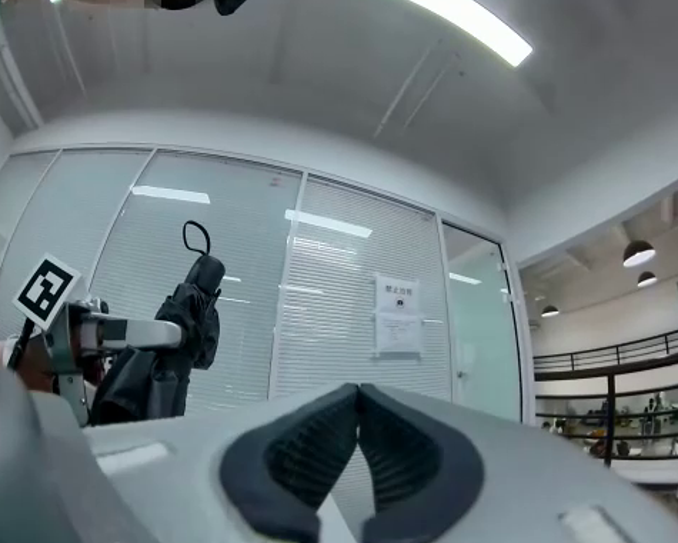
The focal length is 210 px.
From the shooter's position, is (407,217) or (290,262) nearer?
(290,262)

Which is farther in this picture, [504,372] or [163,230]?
[504,372]

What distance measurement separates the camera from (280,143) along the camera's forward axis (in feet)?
4.85

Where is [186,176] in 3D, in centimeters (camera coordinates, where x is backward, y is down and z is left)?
(-118.4, -60.8, 98.9)

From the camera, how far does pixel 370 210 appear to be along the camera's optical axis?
4.848 feet

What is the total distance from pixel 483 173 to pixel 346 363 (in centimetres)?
269.8

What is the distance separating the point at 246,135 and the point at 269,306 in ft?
4.27

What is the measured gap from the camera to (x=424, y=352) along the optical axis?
4.011ft

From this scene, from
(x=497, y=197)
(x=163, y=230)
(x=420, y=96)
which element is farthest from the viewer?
(x=497, y=197)

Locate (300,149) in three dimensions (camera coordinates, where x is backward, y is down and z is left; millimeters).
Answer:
(-1511, -925, 304)

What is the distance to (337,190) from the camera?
4.790 feet

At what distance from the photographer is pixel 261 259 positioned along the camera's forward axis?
1.14 m

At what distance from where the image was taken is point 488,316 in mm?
1571

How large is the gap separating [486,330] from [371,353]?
1100mm

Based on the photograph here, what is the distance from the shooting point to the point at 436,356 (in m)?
1.23

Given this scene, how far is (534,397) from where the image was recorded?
131.8 centimetres

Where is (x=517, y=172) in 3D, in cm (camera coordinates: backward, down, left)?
(-192.4, -120.3, -208.2)

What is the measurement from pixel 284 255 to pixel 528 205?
250.4cm

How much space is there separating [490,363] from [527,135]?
2.60 m

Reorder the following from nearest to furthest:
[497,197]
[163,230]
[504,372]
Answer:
[163,230], [504,372], [497,197]

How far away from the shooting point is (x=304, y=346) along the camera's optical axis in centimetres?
105.5

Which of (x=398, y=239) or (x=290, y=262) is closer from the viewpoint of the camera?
(x=290, y=262)

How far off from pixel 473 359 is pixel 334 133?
7.055 feet
